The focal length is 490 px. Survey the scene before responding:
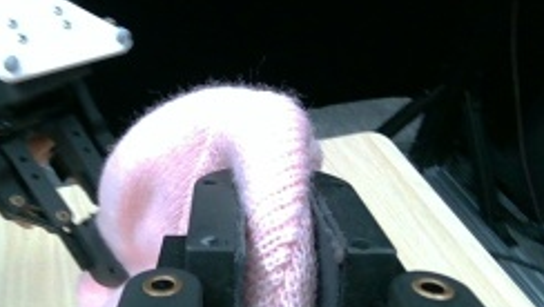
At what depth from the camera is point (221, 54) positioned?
3.974 feet

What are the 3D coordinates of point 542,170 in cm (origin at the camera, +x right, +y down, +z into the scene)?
(74.1, 4.9, 142.0)

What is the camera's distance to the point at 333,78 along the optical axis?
141.7cm

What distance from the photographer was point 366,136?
0.636m

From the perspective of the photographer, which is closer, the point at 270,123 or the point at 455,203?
the point at 270,123

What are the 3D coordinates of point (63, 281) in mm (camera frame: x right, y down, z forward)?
(-191, 117, 420)

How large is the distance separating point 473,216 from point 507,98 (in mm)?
370

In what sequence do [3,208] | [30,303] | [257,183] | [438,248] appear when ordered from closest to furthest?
[257,183], [3,208], [30,303], [438,248]

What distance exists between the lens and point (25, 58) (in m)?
0.179

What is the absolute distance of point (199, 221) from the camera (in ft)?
0.266

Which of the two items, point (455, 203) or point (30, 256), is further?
point (455, 203)

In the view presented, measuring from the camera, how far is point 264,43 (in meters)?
1.243

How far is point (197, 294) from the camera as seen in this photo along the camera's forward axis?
65mm

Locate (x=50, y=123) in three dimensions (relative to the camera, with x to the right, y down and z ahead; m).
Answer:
(-0.113, -0.015, 0.238)

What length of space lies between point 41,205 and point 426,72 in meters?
1.466

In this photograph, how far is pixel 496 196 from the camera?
59.62 inches

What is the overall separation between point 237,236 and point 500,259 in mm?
1541

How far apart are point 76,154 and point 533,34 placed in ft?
4.556

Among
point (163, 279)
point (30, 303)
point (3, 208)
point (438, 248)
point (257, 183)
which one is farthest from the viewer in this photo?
point (438, 248)

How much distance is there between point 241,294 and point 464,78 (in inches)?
58.98

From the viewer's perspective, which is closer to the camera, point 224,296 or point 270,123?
point 224,296

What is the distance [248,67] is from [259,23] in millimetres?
124

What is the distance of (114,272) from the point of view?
230mm
